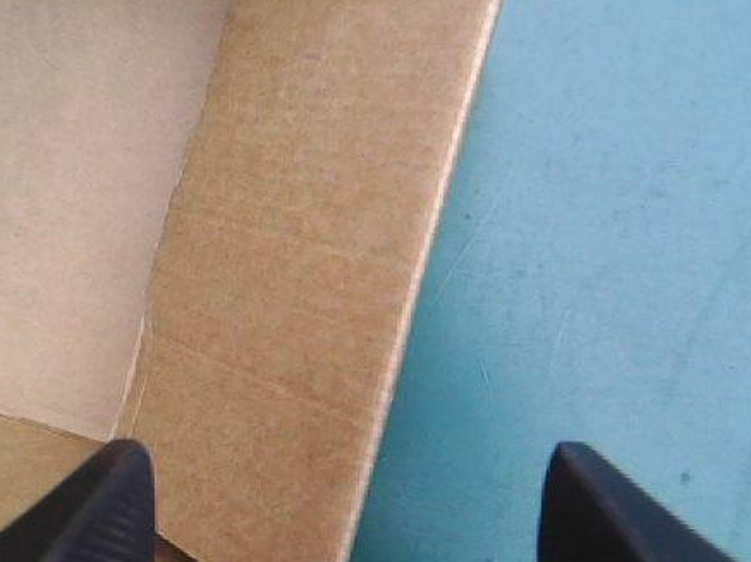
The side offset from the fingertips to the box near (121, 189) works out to 0.082 m left.
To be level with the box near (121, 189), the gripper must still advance 0.204 m.
